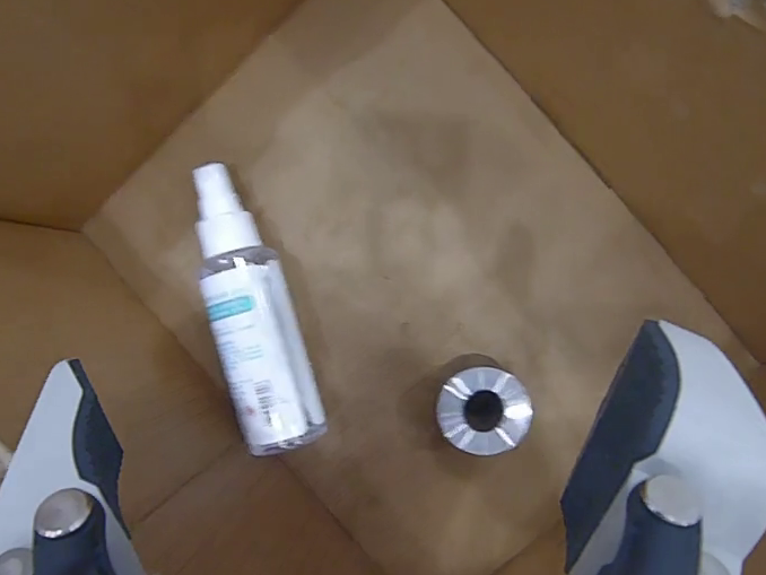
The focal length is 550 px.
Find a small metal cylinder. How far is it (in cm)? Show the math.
Position in the image: (482, 407)
Edge pixels: (436, 410), (532, 410)
Span in the image = 532 − 436 = 96 px
Real span ≈ 4.0 cm
Depth = focal length × real span / span in the image = 550 × 4.0 / 96 = 22.9 cm
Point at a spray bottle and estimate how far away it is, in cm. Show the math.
Position in the image: (242, 279)
Edge pixels: (206, 165), (291, 449)
Span in the image = √((291 − 206)² + (449 − 165)²) = 296 px
Real span ≈ 13.9 cm
Depth = focal length × real span / span in the image = 550 × 13.9 / 296 = 25.8 cm
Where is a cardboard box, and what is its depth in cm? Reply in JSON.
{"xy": [513, 59], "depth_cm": 25.4}
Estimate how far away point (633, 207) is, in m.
0.265
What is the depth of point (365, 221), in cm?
28.0
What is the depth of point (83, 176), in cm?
25.9
